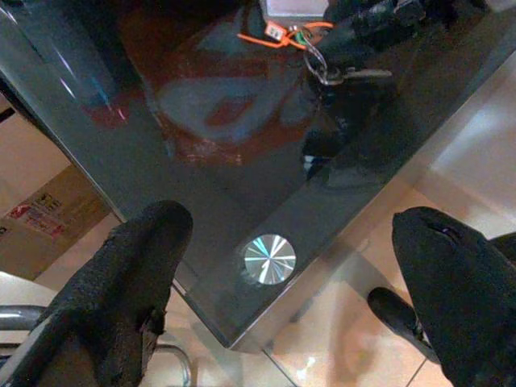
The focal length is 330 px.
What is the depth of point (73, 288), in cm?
6.1
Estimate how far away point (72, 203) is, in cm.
76.6
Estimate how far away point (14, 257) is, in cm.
72.6
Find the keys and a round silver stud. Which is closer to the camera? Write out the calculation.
Keys: at (327, 68), depth ≈ 24.7 cm
Round silver stud: at (269, 260), depth ≈ 19.3 cm
Depths: 19.3 < 24.7
Answer: round silver stud
